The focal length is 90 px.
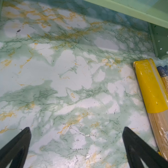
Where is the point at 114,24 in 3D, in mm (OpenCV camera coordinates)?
(98, -185, 309)

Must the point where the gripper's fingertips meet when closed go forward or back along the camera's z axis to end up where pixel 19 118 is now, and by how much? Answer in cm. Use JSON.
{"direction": "forward", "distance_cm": 6.9}

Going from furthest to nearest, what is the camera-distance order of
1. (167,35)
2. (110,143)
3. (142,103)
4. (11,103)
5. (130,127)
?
(167,35) > (142,103) > (130,127) > (110,143) > (11,103)

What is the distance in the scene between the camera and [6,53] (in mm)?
172

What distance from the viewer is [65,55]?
22.1 centimetres

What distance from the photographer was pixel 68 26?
0.781 ft

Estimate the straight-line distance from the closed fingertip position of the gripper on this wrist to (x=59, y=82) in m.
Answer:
0.13

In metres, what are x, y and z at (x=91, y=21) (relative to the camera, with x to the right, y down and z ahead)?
(0.020, -0.176, 0.273)

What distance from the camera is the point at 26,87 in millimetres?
178

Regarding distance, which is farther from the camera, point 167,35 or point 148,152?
point 167,35

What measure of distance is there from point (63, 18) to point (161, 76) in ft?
1.09

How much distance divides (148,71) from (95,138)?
225 millimetres

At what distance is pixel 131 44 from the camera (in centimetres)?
32.4

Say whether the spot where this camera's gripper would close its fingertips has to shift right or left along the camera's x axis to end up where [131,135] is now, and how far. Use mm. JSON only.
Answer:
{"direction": "right", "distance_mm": 49}

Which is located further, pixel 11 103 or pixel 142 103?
pixel 142 103

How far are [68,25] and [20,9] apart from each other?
4.55 inches

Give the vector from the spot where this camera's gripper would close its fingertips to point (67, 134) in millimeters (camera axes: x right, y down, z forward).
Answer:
(-24, 50, 99)

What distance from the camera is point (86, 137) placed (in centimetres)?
21.0

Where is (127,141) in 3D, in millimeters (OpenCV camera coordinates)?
(39, 48, 92)

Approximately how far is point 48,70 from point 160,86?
30.7 centimetres

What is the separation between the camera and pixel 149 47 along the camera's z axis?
0.36 meters

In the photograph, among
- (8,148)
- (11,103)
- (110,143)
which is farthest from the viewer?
(110,143)

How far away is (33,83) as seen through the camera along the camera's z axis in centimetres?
18.3

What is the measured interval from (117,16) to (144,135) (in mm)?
350

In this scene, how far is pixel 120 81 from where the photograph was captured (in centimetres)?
27.5

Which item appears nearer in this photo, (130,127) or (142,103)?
(130,127)

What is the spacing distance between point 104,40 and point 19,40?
222 millimetres
